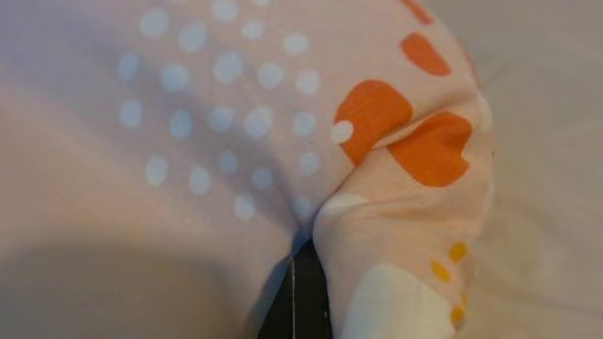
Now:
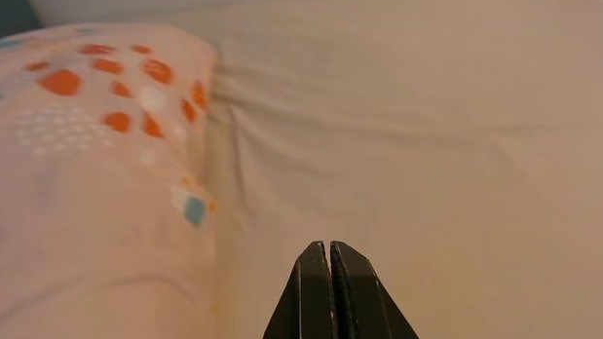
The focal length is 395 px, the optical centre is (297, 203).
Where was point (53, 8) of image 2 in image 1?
out of view
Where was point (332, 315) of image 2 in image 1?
on the gripper
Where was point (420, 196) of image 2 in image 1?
out of view
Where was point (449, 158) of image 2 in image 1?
out of view
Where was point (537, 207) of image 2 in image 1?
out of view
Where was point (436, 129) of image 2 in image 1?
out of view
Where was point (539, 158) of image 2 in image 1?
out of view
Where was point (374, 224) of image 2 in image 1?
out of view
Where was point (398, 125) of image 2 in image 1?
out of view
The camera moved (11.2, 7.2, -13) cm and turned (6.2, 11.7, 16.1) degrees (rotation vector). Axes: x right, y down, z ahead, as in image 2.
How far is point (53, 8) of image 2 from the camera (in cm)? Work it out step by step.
Same point in image 1: out of view, so can't triangulate
Depth by eye ≈ 82.3 cm
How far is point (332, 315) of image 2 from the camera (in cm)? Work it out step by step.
Same point in image 1: it moves with the camera, so can't triangulate
Depth by eye ≈ 7.8 cm
